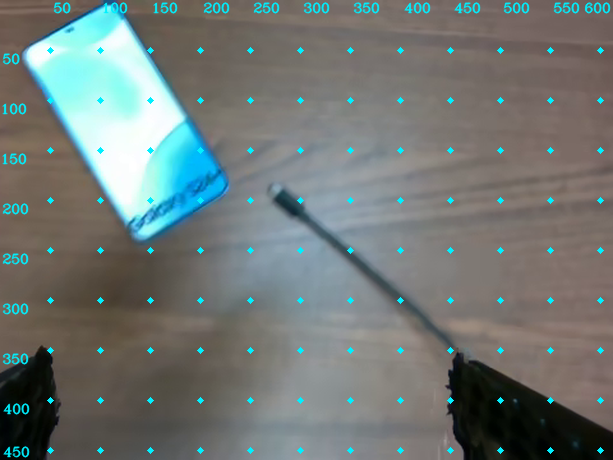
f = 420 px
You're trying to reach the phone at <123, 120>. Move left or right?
left

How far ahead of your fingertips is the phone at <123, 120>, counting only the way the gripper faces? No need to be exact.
22 centimetres

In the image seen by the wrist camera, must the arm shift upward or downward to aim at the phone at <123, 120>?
up

